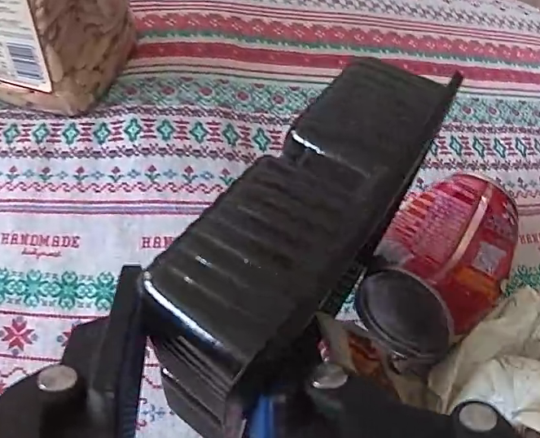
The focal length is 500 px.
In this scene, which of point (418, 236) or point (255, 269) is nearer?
point (255, 269)

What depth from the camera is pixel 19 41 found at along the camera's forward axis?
0.216 metres

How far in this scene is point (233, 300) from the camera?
0.093 meters

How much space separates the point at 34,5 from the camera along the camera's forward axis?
0.195 meters

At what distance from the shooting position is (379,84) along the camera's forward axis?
129 mm

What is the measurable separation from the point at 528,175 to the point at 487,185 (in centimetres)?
9.8

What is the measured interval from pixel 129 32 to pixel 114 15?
0.023 m

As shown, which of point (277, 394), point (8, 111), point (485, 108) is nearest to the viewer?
point (277, 394)

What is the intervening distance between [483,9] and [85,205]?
35.8cm

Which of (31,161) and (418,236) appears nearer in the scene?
(418,236)

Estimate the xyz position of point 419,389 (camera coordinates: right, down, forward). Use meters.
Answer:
(0.061, 0.068, 0.186)

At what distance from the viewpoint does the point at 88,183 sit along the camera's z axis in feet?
0.794

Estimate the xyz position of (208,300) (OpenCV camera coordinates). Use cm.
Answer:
(-1.1, 1.5, 9.3)

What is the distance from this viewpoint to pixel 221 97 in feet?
0.929

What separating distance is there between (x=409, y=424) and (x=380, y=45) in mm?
304

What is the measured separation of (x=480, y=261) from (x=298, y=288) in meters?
0.133

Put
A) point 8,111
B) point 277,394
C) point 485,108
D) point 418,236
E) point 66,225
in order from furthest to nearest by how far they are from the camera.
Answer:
point 485,108 → point 8,111 → point 66,225 → point 418,236 → point 277,394

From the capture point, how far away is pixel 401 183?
0.370ft

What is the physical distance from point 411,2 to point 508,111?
122mm

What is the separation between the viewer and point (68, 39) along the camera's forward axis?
231 mm

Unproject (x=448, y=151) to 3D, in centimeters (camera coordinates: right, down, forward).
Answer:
(11.1, -3.9, 29.3)

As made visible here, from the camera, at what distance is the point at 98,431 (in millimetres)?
72

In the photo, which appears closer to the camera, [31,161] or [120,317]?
[120,317]
